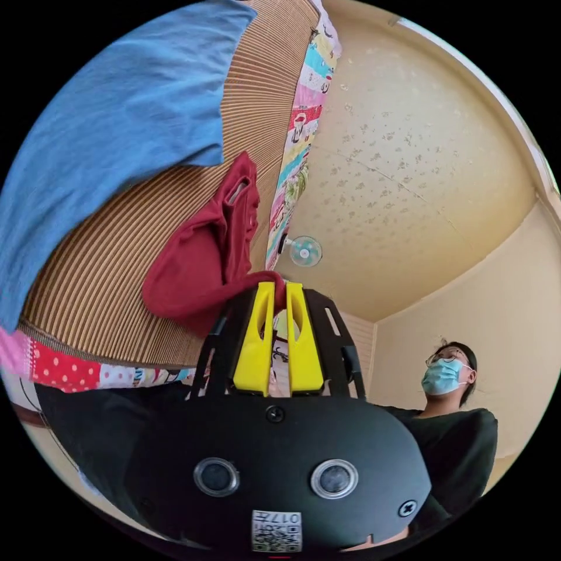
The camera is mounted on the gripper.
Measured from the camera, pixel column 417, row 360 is 169.8 centimetres away.
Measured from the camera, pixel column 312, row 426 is 4.2 centimetres away.
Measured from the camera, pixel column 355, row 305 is 267.4 centimetres away.
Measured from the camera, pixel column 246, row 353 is 7.3 centimetres away.
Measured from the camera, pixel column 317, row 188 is 120.6 centimetres away.
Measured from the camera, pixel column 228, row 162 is 23.2 centimetres away.
